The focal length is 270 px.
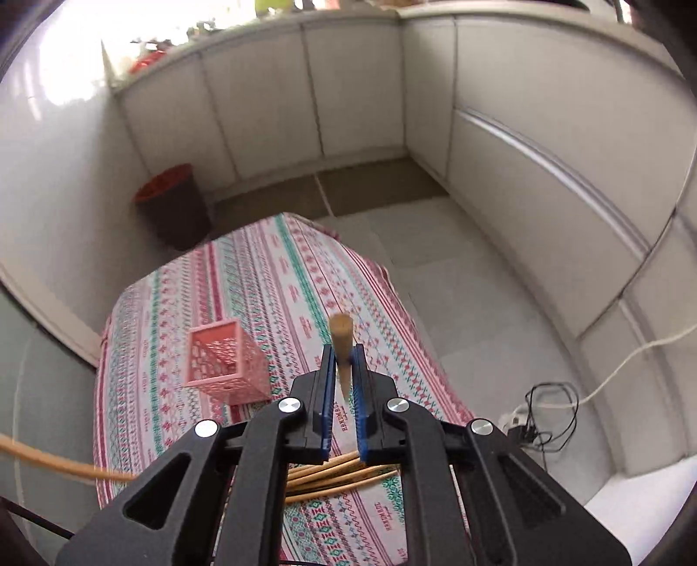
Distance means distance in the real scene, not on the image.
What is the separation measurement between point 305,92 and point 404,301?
90.7 cm

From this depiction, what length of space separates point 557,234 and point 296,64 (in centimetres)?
106.3

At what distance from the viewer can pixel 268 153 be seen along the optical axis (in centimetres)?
105.3

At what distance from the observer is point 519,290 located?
2.281 ft

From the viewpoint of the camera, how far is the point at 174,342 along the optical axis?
39.9cm

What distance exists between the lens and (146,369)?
0.368 metres

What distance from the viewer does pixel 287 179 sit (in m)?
1.187

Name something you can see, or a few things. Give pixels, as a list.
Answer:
- pink mesh basket (227,362)

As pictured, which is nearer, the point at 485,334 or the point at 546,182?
the point at 546,182

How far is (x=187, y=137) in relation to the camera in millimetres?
863

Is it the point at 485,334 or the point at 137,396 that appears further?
the point at 485,334

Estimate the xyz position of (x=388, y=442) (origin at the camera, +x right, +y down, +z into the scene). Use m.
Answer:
(0.012, 0.043, 0.065)

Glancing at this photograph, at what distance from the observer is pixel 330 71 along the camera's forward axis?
0.823 metres

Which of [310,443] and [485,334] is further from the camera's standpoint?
[485,334]

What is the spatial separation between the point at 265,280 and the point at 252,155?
2.791ft

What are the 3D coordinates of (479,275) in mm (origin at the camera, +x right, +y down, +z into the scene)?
(416, -36, 749)

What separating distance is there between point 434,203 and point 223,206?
95.8 centimetres

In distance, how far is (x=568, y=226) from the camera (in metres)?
0.437
